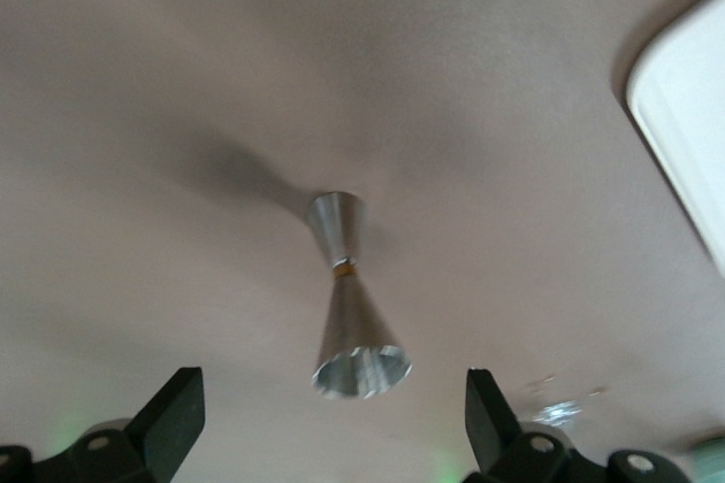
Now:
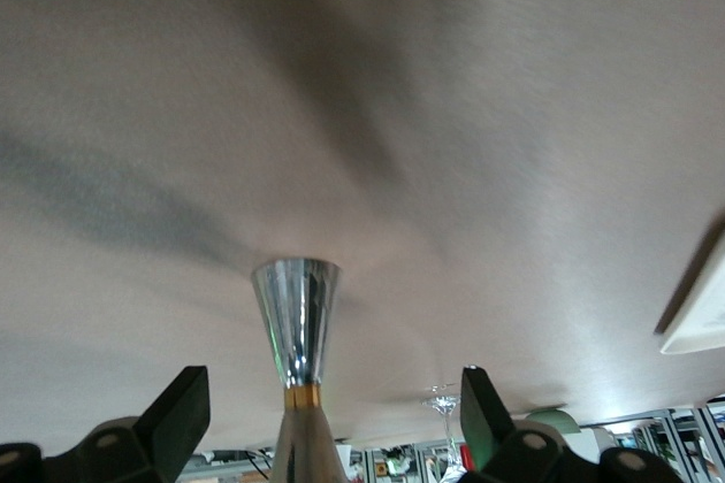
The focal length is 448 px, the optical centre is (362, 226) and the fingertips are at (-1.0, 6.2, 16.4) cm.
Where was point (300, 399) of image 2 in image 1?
[342, 271]
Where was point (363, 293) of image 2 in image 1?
[389, 224]
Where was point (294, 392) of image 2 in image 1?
[337, 269]
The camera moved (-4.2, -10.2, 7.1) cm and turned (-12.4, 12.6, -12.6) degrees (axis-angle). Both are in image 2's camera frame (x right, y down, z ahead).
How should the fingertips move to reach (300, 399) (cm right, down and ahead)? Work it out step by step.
Match in image 1: (342, 271)
Lens distortion: small
With the camera's turn undone = (342, 271) rotated by (12.4, -12.6, 12.6) degrees = (242, 157)
Disparity in y = 157 - 399 = -242 px
Pixels from centre = 157 - 226 = -69 px
Depth = (focal length * move down - pixels from centre * move ahead) / disparity = (448 * (-10.2) - (-69) * 7.1) / (-242) = (-4569.6 - (-489.9)) / (-242) = -4079.7 / (-242) = 16.9 cm
Right of the camera = (x - centre x) * depth / focal length = (300 - 362) * 16.9 / 448 = -2.3 cm
Down from the camera = (y - centre y) * depth / focal length = (399 - 226) * 16.9 / 448 = 6.5 cm
Offset = (right, down, depth) - fingertips = (-2.3, 6.5, 16.9) - (-1.0, 6.2, 16.4) = (-1.3, 0.3, 0.5) cm
Would the fingertips close on that exact spot? yes
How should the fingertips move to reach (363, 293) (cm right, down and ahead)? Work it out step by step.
Match in image 1: (389, 224)
Lens distortion: small
With the camera's turn undone = (389, 224) rotated by (12.4, -12.6, 12.6) degrees = (300, 120)
Disparity in y = 120 - 293 = -173 px
Pixels from centre = 120 - 226 = -106 px
Depth = (focal length * move down - pixels from centre * move ahead) / disparity = (448 * (-10.2) - (-106) * 7.1) / (-173) = (-4569.6 - (-752.6)) / (-173) = -3817 / (-173) = 22.1 cm
Right of the camera = (x - centre x) * depth / focal length = (363 - 362) * 22.1 / 448 = 0.0 cm
Down from the camera = (y - centre y) * depth / focal length = (293 - 226) * 22.1 / 448 = 3.3 cm
Offset = (right, down, depth) - fingertips = (0.0, 3.3, 22.1) - (-1.0, 6.2, 16.4) = (1.0, -2.9, 5.7) cm
Would the fingertips close on that exact spot? no
